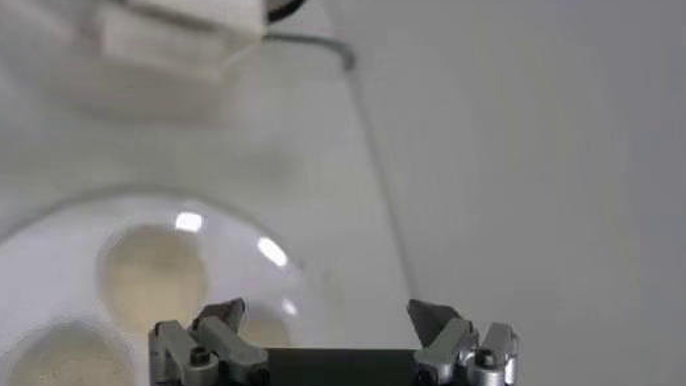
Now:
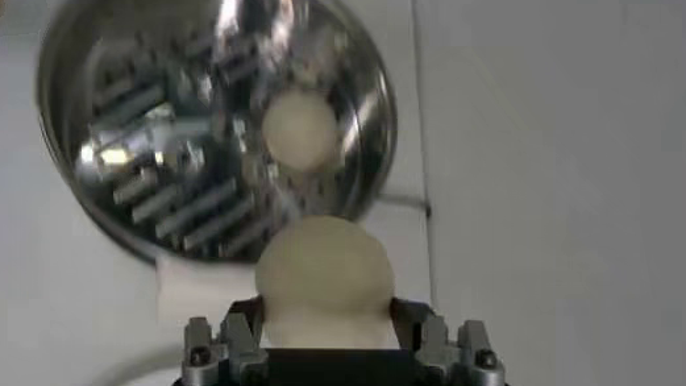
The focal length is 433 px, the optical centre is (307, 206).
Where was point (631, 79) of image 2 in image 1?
out of view
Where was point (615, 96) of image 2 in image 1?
out of view
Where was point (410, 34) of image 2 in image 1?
out of view
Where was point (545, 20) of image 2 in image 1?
out of view
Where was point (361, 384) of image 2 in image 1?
on the gripper
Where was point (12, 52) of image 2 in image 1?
out of view
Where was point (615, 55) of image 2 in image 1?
out of view
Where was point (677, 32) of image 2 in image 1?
out of view
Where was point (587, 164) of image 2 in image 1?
out of view
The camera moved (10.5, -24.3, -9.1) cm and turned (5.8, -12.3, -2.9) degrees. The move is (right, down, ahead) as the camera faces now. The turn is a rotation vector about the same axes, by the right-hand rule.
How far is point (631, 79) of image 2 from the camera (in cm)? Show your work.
Match in image 1: out of view, so can't triangulate
Depth: about 76.8 cm
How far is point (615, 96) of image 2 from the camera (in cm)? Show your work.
Match in image 1: out of view, so can't triangulate
Depth: about 74.6 cm
